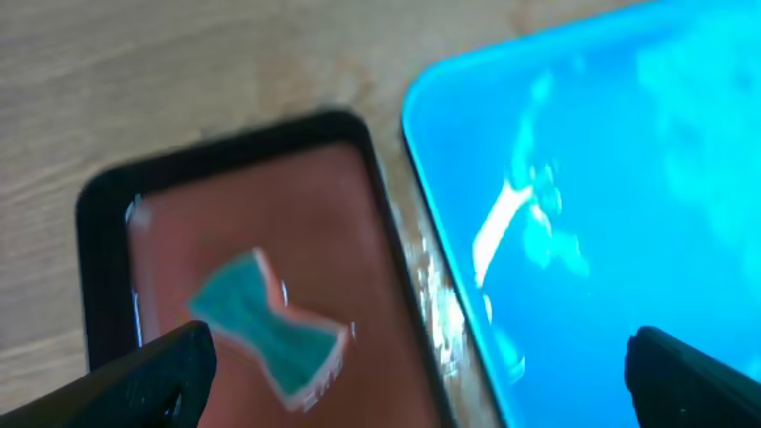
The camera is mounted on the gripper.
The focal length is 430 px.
Q: Left or right of the claw is the blue tray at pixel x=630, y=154? Answer in a sentence.
A: For the blue tray, it's right.
Q: How far do the fingertips need to slide left or right to match up with the teal sponge? Tell me briefly.
A: Should be 9 cm left.
Q: how far ahead along the gripper direction is the blue tray
Answer in a sentence.
A: I'd say 22 cm.
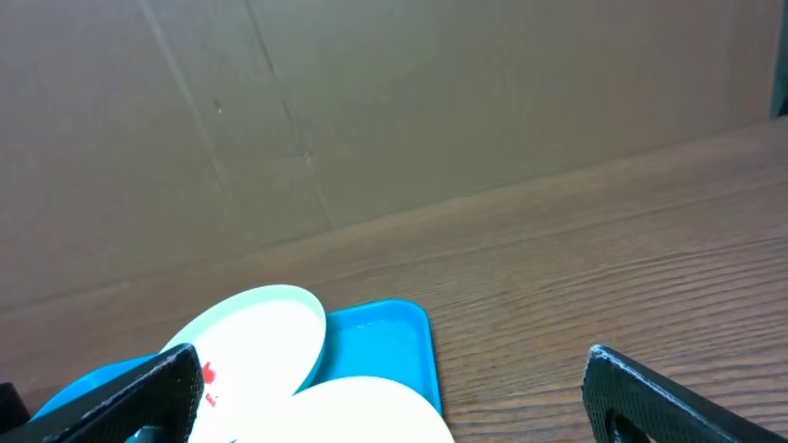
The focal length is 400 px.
Q: Left or right of the claw is the light blue plate at pixel x=253, y=339? Answer in a sentence.
A: For the light blue plate at pixel x=253, y=339, it's left.
Q: how far ahead along the gripper direction is the light blue plate at pixel x=253, y=339
Answer in a sentence.
A: I'd say 26 cm.
